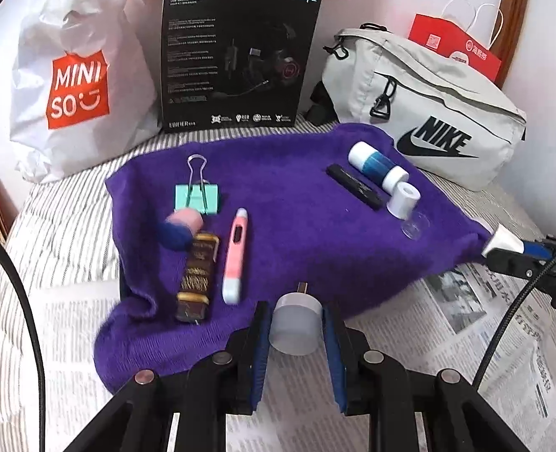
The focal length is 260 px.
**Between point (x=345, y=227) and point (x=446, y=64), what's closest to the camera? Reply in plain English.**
Of point (x=345, y=227) and point (x=446, y=64), the one in front from the camera's view is point (x=345, y=227).

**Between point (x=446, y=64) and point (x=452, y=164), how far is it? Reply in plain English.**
Measured point to point, point (x=452, y=164) and point (x=446, y=64) are 6.7 inches apart.

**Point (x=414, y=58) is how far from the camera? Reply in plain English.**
Relative to the camera, point (x=414, y=58) sits at a depth of 11.2 inches.

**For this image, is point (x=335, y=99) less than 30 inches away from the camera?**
Yes

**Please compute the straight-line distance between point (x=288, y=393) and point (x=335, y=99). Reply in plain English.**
Point (x=288, y=393) and point (x=335, y=99) sit about 16.5 inches from each other.

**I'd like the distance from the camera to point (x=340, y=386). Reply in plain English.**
The depth of point (x=340, y=386) is 2.6 inches.

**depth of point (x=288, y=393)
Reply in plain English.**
Measured from the camera, point (x=288, y=393) is 5.5 inches away.

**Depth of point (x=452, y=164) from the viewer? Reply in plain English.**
The photo places point (x=452, y=164) at a depth of 13.2 inches.

